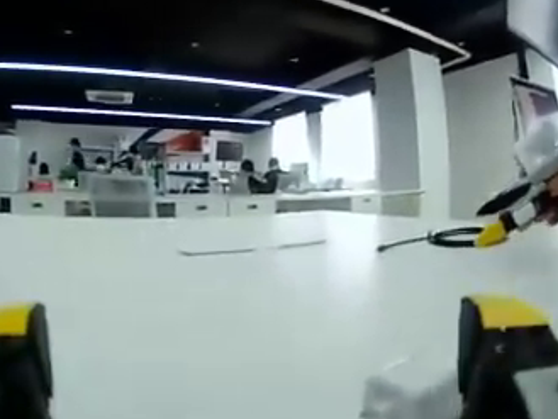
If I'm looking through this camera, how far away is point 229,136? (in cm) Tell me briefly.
Looks like 618.8 cm.
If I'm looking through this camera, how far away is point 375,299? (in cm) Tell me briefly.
Looks like 36.2 cm.
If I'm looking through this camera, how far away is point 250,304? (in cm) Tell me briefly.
Looks like 35.9 cm.
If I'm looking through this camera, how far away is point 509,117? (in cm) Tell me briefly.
Looks like 437.4 cm.
